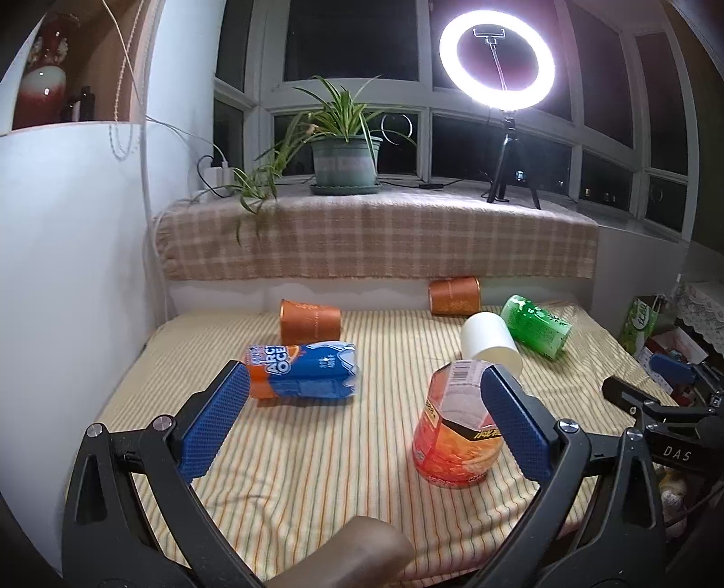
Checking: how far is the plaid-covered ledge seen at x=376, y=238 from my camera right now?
The range from the camera to the plaid-covered ledge seen at x=376, y=238 is 17.5 inches.
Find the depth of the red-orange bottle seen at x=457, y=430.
The estimated depth of the red-orange bottle seen at x=457, y=430 from the camera is 6.5 inches.
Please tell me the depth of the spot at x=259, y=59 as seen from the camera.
The range from the camera to the spot at x=259, y=59 is 31.6 inches.
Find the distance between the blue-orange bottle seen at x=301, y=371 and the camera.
The distance from the camera to the blue-orange bottle seen at x=301, y=371 is 10.7 inches.
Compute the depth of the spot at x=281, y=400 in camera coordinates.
In this image, the depth of the spot at x=281, y=400 is roughly 11.6 inches.
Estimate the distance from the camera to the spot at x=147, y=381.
The z-distance from the camera to the spot at x=147, y=381 is 11.4 inches.
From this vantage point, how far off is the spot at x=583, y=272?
The estimated depth of the spot at x=583, y=272 from the camera is 18.4 inches.
